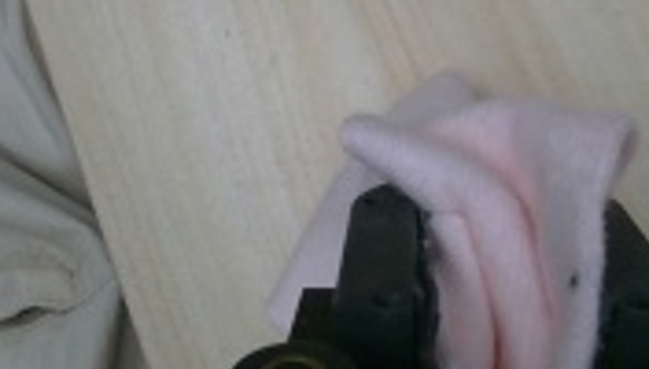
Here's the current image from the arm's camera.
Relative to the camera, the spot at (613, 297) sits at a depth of 75 mm.
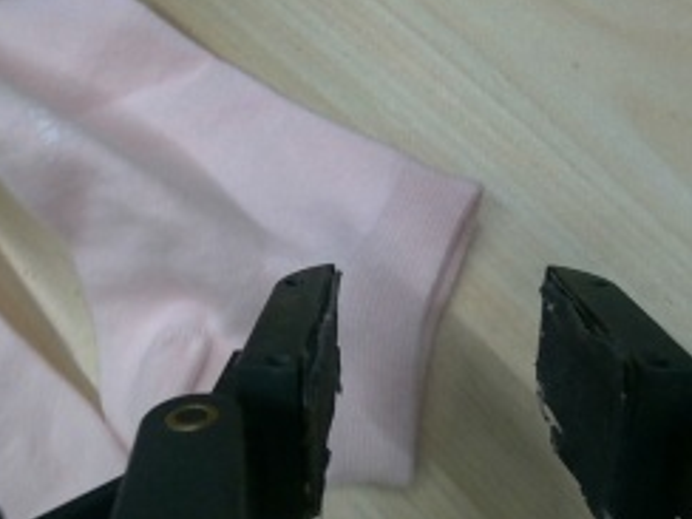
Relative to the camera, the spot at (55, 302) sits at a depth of 150 mm.
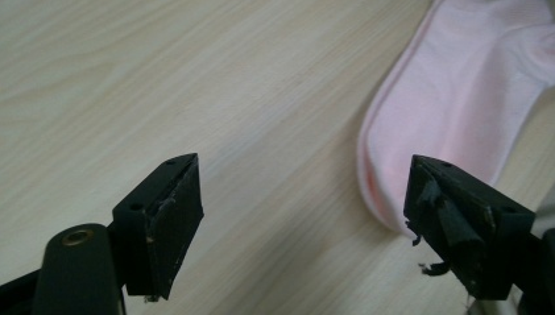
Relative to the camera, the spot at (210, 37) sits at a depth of 192 mm.
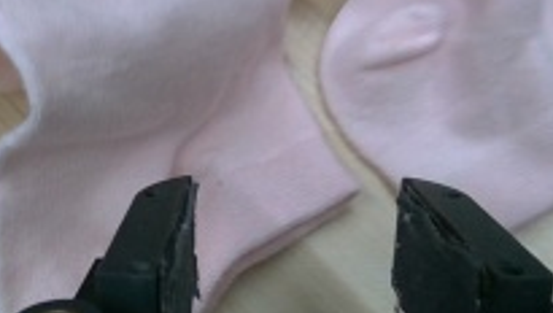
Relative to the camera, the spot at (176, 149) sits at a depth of 139 mm.
